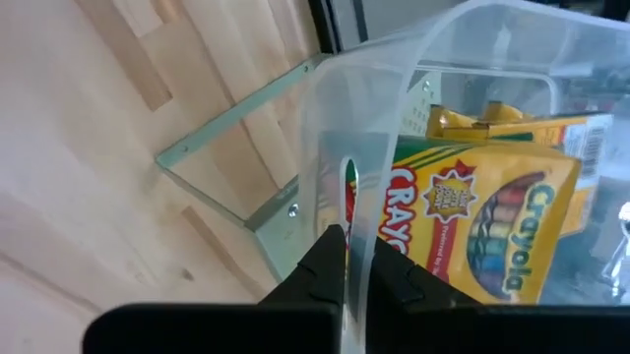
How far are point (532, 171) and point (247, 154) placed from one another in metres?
0.286

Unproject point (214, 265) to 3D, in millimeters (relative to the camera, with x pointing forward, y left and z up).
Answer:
(367, 120, -98)

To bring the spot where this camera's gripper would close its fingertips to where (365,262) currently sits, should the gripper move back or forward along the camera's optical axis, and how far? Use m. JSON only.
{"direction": "back", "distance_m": 0.029}

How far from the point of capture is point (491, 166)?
4.55 inches

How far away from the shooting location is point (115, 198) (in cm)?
26.9

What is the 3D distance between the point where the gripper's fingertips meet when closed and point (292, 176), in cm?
30.9

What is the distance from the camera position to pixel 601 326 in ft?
0.116

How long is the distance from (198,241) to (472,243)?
293 millimetres

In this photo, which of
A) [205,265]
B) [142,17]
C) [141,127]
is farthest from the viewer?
[205,265]

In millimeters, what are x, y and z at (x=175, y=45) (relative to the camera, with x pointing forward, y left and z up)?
(266, 120, 113)

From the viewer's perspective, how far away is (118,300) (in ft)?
0.974

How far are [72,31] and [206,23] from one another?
101mm

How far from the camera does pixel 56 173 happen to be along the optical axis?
233mm

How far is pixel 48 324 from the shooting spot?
0.260 m

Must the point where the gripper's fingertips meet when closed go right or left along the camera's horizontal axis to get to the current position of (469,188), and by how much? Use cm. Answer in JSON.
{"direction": "right", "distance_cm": 4.5}

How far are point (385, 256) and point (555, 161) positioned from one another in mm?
85

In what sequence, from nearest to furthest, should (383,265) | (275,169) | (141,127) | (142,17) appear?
1. (383,265)
2. (142,17)
3. (141,127)
4. (275,169)

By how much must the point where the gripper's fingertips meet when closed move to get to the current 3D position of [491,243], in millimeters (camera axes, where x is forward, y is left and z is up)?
(10, -56, -5)

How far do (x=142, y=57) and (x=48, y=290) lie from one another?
201 millimetres

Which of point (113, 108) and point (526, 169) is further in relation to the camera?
point (113, 108)

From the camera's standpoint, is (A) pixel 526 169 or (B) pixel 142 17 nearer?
(A) pixel 526 169

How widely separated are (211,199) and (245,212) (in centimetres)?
5.2

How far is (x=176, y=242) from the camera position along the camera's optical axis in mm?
323

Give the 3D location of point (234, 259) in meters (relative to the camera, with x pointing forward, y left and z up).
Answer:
(0.389, 0.102, -0.097)

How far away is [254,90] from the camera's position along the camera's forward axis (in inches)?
13.22

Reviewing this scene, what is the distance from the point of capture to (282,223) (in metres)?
0.199

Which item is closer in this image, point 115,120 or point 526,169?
point 526,169
